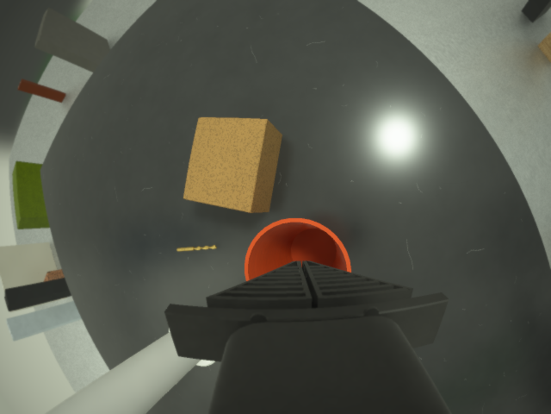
Compute the distance between the fingertips and the spot at pixel (x=354, y=134).
191 millimetres.
sideways and vertical correction to aim the gripper at the box near (x=233, y=163)?
Left 58 millimetres and up 50 millimetres.
What's the left-right, up-down, front-back correction to get the jaws on the spot at pixel (x=185, y=269)?
Left 146 millimetres, down 98 millimetres and forward 180 millimetres.
How far does the hand need to go straight ahead to be even with the box near (x=233, y=163)?
125 millimetres.
Left of the end effector or right of it, where's the drill bit near (x=196, y=248)?
Left.
After going 300 millimetres forward, am I still short of the cup near (x=294, y=247)? Answer yes or no.
No.
Before grasping the spot at pixel (x=431, y=87), what lateral and vertical alignment move is needed?
Right 174 millimetres and up 151 millimetres.
